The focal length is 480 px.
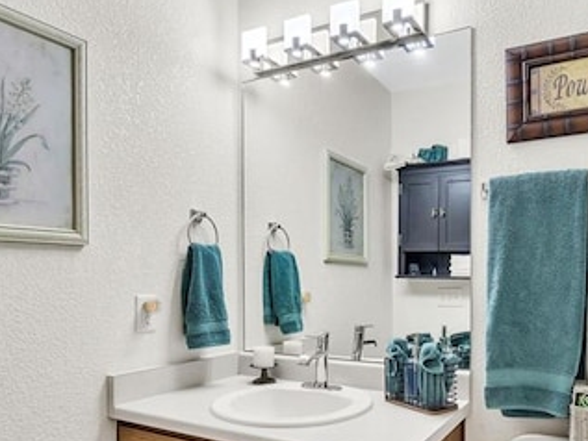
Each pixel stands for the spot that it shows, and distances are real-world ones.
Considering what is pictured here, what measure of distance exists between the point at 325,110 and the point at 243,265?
0.70 m

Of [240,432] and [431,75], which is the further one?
[431,75]

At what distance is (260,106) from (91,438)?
135cm

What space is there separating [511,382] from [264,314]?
39.8 inches

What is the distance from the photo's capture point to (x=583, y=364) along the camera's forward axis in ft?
4.16

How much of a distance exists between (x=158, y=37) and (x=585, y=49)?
1.39 metres

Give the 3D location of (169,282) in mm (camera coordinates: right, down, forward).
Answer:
(-427, 232, 1790)

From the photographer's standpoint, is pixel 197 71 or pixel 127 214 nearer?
pixel 127 214

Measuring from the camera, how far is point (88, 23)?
165 centimetres

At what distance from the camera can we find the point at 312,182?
75.4 inches

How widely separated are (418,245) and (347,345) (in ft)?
1.51

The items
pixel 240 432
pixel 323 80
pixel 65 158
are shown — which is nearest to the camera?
pixel 240 432

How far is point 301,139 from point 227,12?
0.62 metres

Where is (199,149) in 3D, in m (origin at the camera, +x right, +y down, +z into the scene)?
(-0.34, -0.25, 1.95)

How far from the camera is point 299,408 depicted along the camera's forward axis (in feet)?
5.24

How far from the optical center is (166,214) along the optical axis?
180cm

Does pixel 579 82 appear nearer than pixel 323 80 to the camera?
Yes

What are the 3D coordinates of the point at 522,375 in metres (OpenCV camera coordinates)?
(0.65, 0.44, 1.27)

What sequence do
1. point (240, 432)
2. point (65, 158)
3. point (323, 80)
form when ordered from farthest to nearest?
point (323, 80)
point (65, 158)
point (240, 432)

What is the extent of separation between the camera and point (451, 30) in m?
1.63

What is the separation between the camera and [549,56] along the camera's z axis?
1.44 meters

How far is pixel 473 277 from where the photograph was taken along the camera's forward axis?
1491mm

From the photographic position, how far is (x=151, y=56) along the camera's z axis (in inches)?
71.5
